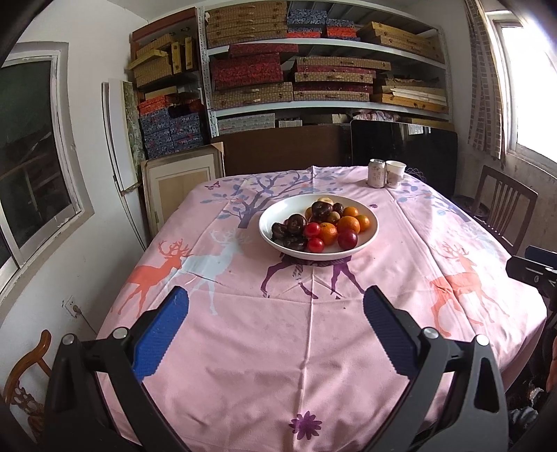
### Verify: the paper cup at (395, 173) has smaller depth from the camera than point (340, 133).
yes

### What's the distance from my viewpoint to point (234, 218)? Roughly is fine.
552mm

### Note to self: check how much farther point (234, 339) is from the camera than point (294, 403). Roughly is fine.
91mm

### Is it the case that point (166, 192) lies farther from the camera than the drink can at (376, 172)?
yes

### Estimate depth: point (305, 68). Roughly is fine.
1122mm

